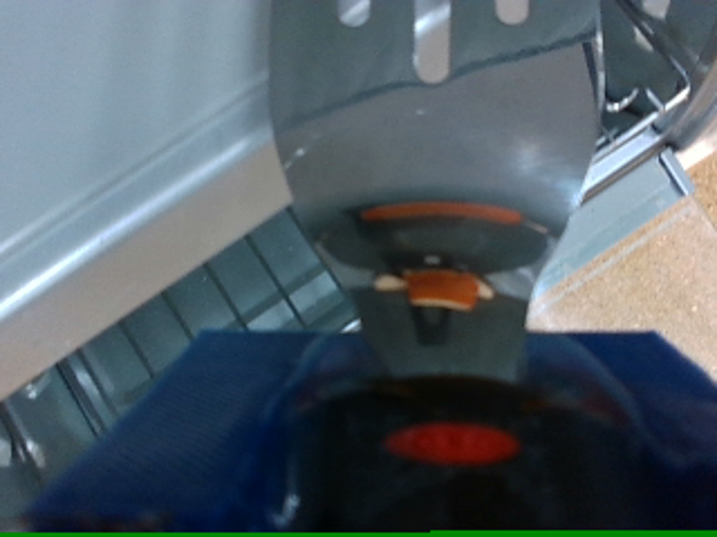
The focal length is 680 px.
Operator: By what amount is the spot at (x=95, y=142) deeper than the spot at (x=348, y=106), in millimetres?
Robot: 29 mm.
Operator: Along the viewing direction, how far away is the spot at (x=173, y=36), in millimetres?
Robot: 136 mm.
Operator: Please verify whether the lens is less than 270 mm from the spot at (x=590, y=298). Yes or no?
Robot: No.
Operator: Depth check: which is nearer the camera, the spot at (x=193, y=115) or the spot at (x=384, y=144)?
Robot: The spot at (x=384, y=144).
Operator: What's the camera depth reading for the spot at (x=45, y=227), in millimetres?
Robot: 134 mm.
